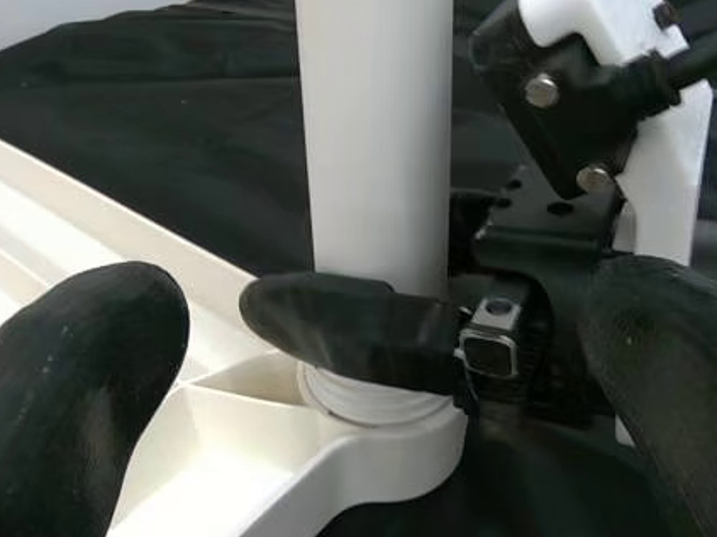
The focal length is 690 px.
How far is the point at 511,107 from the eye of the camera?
0.467 ft

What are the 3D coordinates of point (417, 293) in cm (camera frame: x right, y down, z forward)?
(1.6, 0.7, 18.9)

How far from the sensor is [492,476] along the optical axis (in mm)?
220

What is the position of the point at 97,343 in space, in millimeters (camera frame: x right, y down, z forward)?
(-28, 8, 73)

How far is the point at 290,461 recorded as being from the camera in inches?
8.59

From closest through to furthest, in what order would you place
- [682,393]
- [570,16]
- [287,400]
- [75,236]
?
[682,393]
[570,16]
[287,400]
[75,236]

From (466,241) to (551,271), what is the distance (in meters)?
0.036

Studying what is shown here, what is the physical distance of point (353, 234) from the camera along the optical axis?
0.180 m

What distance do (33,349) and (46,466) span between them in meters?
0.013

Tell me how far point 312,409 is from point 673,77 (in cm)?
13.4

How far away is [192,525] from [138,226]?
0.125m

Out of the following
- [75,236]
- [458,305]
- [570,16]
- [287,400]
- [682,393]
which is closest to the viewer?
[682,393]

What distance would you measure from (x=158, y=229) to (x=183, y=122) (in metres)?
0.164

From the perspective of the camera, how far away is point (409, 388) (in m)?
0.179

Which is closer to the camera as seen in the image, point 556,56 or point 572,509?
point 556,56

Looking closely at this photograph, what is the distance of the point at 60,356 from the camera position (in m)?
0.068

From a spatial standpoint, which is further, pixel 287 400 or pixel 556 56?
pixel 287 400

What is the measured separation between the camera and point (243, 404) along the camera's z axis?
0.688 feet

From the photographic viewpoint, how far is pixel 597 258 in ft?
0.518

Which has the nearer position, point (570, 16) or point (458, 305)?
point (570, 16)

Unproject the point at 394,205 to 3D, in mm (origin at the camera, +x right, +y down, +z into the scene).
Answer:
(9, -16, 175)

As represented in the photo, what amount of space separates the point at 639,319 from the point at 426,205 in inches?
3.71

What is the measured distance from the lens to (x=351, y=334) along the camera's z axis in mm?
179
